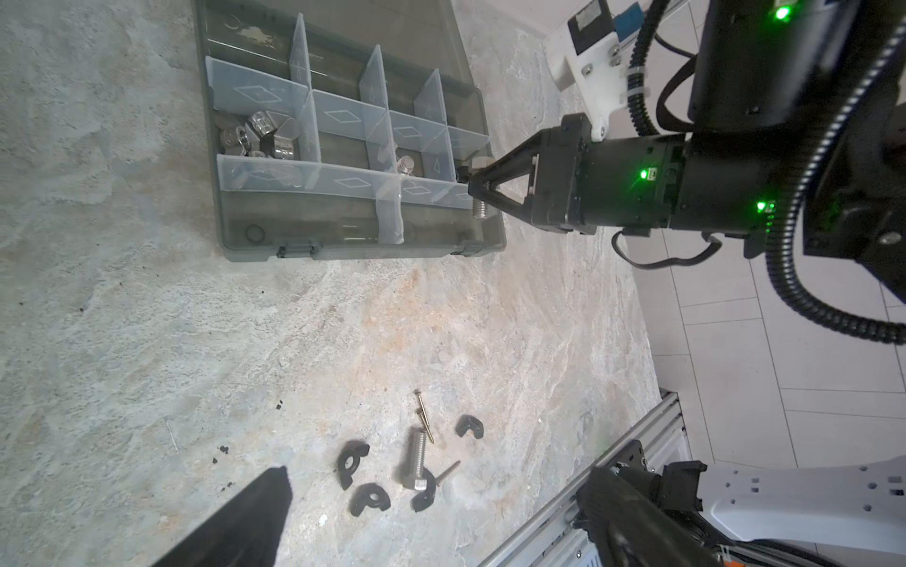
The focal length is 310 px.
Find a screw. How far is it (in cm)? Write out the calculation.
Position in the image: (423, 414)
Edge pixels: (416, 390), (430, 441)
Size in pixels = sqrt((430 - 416)^2 + (441 - 390)^2) = 53 px
Real size: about 5.6 cm
Depth = focal length * real size / size in pixels = 310 * 5.6 / 53 = 32.8 cm
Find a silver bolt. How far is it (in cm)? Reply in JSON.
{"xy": [413, 481], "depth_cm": 31.6}
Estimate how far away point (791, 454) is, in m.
0.59
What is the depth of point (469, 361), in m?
0.40
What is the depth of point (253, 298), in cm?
27.5
